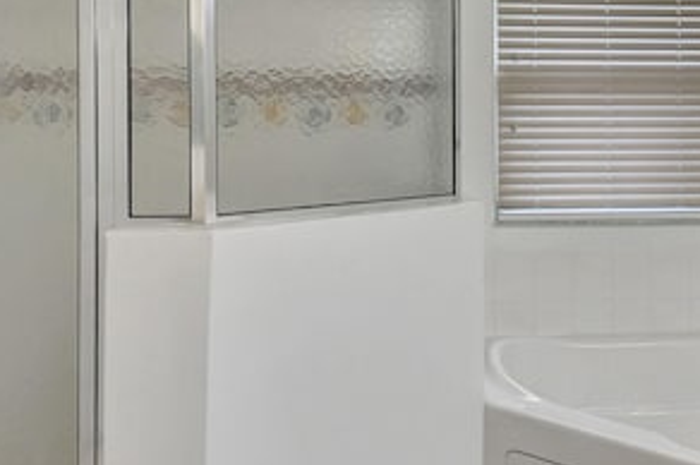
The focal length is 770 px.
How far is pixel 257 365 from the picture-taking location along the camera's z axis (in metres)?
1.56

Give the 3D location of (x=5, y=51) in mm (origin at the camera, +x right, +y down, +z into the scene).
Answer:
(-672, -359, 1636)

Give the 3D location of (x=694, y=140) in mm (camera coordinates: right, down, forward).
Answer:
(1270, -340, 2715)

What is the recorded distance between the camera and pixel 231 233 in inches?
58.1

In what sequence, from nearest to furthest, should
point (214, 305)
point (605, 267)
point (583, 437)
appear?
1. point (214, 305)
2. point (583, 437)
3. point (605, 267)

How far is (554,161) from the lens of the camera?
2.75 m

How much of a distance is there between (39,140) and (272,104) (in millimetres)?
461

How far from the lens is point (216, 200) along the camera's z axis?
1517 mm

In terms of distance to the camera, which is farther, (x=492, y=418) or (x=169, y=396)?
(x=492, y=418)

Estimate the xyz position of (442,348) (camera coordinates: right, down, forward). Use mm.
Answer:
(251, 309, 2041)

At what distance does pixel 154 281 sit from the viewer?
4.79ft

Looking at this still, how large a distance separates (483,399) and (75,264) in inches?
45.1

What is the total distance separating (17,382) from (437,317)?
970mm

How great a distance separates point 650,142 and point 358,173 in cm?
141

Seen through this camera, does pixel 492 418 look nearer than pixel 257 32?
No

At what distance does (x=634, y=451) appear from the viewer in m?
1.81

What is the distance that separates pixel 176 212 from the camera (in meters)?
1.53

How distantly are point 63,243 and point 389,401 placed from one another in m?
0.81

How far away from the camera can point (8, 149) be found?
5.39 feet

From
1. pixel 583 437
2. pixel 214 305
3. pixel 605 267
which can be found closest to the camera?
pixel 214 305

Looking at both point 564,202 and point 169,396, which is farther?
point 564,202

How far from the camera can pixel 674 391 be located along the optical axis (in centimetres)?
260

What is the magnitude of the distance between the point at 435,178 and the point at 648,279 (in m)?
1.12
